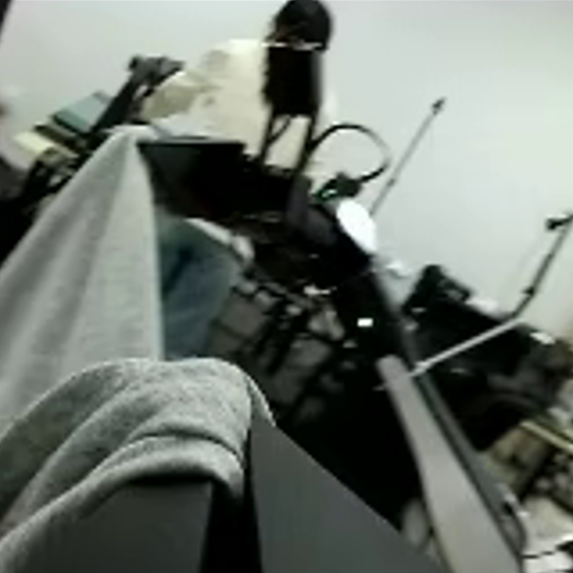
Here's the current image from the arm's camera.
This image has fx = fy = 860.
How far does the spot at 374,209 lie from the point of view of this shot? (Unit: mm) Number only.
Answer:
4312
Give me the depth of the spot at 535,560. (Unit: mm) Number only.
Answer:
1863
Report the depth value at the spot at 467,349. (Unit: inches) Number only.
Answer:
80.4
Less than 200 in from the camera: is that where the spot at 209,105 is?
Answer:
Yes
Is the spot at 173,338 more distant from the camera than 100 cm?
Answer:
Yes
